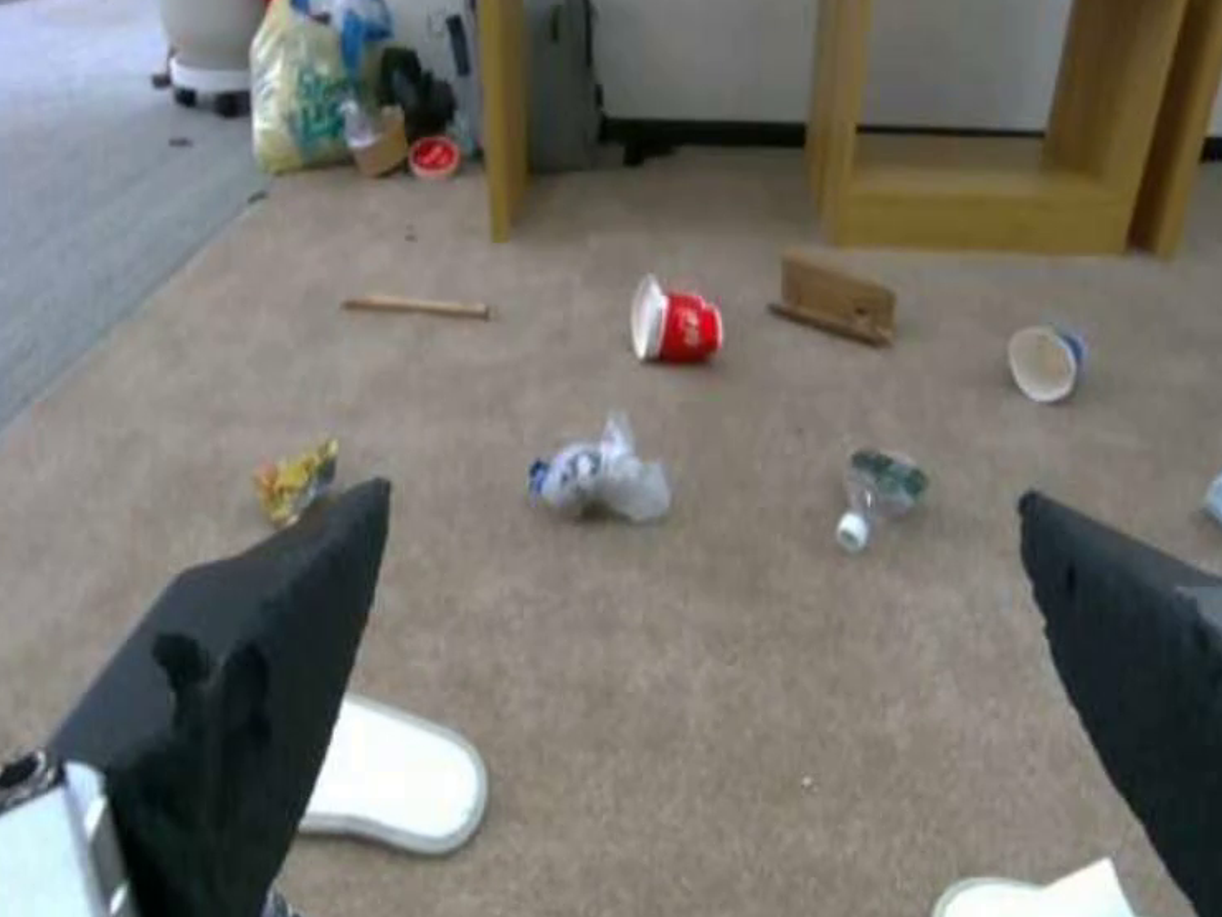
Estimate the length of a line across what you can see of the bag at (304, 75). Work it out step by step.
True size ≈ 22.6 cm
Edges: (252, 78), (346, 74)
Size in the image = √((346 − 252)² + (78 − 74)²) = 94 px
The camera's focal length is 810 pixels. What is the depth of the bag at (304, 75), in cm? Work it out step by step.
Distance = focal length × true size ÷ size in the image = 810 × 22.6 ÷ 94 = 194.7 cm
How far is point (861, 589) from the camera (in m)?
0.84
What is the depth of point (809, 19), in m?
1.96
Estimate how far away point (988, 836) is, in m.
0.64
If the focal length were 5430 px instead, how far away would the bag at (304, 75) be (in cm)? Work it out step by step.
Distance = focal length × true size ÷ size in the image = 5430 × 22.6 ÷ 94 = 1305.5 cm
